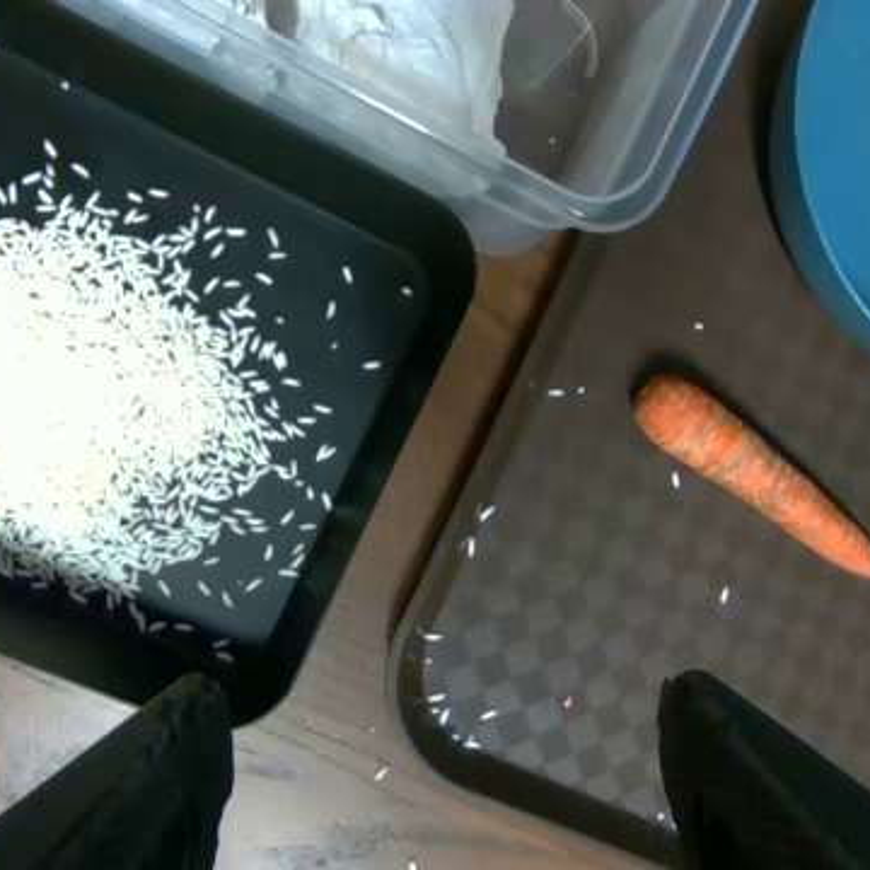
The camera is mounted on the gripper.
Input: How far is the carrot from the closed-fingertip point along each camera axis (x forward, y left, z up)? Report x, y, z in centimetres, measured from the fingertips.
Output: (20.2, -9.7, 3.8)
